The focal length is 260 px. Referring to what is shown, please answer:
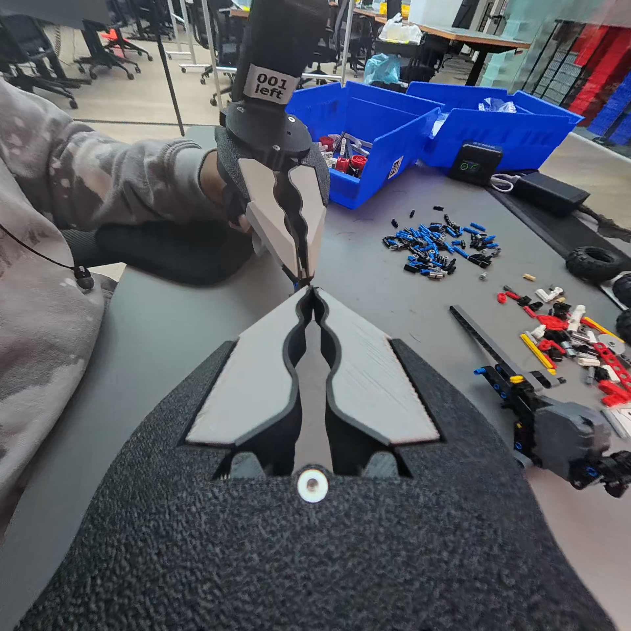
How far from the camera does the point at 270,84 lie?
0.21 metres

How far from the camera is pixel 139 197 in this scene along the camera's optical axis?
0.30 m

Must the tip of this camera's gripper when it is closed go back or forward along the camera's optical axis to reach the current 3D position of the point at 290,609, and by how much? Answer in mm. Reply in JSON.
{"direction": "back", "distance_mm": 115}

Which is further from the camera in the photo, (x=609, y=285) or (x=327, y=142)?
(x=327, y=142)

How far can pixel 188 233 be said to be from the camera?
31.5 cm

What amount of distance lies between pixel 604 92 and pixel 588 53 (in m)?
0.56

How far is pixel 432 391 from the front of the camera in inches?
3.01

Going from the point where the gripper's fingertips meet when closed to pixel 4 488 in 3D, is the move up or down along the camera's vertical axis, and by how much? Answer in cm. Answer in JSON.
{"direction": "down", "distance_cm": 11.6}

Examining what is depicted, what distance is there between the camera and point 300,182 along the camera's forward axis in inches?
8.50

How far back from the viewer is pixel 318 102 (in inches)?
19.80

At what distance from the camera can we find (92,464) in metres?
0.18

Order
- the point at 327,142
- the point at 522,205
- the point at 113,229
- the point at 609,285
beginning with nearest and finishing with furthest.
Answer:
the point at 113,229
the point at 609,285
the point at 522,205
the point at 327,142

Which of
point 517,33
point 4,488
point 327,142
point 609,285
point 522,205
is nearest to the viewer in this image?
point 4,488

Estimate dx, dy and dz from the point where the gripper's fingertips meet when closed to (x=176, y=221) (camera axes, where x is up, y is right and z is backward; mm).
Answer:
(99, -167, -166)

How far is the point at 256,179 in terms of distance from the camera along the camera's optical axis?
7.80 inches

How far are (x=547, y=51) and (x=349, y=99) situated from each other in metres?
5.79

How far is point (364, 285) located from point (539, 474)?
22.1cm

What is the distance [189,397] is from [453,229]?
0.43m

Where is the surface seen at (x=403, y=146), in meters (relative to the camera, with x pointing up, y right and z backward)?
(0.276, 0.144, -0.433)

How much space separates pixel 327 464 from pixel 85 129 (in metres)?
0.45

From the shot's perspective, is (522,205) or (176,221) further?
(522,205)

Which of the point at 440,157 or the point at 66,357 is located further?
the point at 440,157

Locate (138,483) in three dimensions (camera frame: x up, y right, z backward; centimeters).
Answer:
(-3.5, -3.7, -5.6)

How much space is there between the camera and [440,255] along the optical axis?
0.36 meters

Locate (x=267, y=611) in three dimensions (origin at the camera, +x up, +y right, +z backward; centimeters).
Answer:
(-4.2, -0.7, -3.8)

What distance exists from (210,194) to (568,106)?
580.0cm

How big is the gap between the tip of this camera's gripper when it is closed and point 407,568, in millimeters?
124
